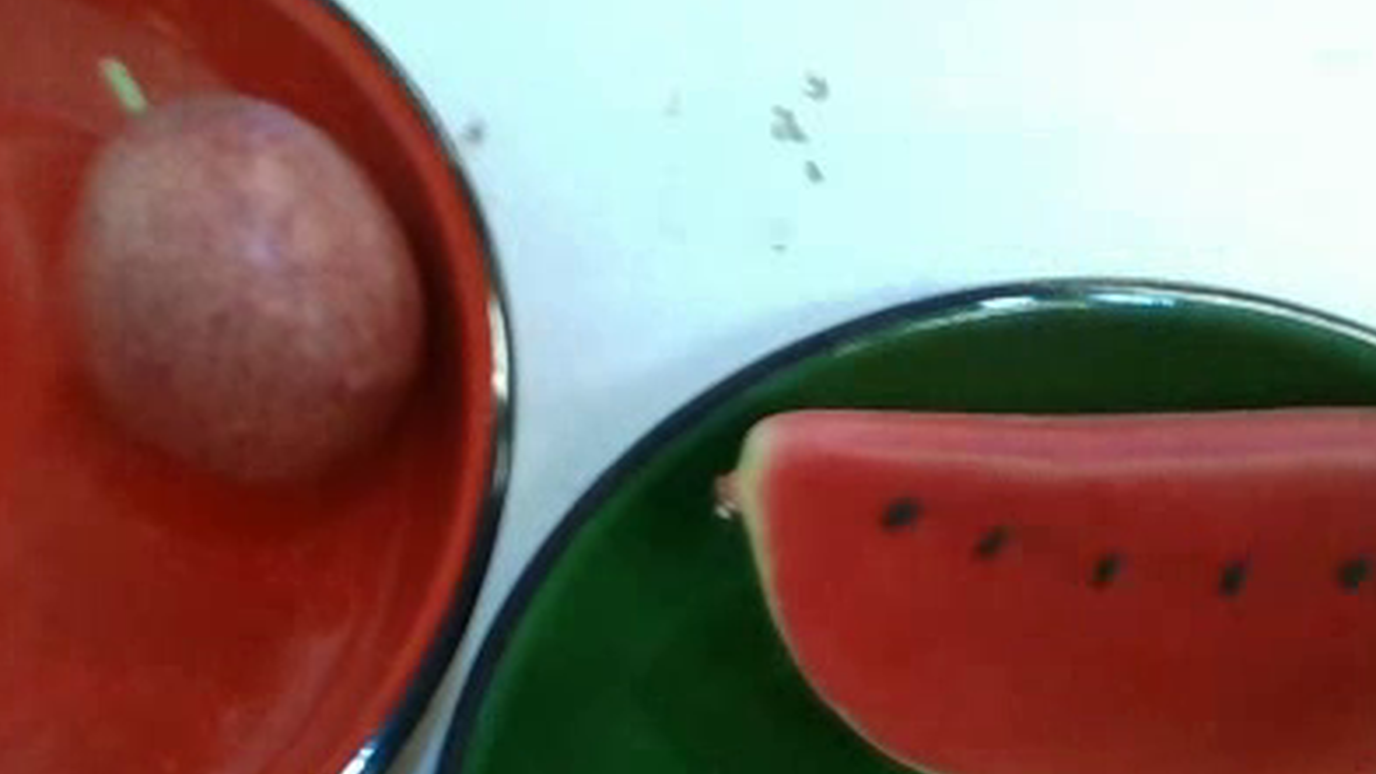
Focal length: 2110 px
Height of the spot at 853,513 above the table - 0.079m.
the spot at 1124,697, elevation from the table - 0.040m.
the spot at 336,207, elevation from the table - 0.055m.
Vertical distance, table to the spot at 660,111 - 0.000m.
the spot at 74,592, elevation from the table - 0.000m.
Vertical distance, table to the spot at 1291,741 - 0.028m.
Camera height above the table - 0.348m.
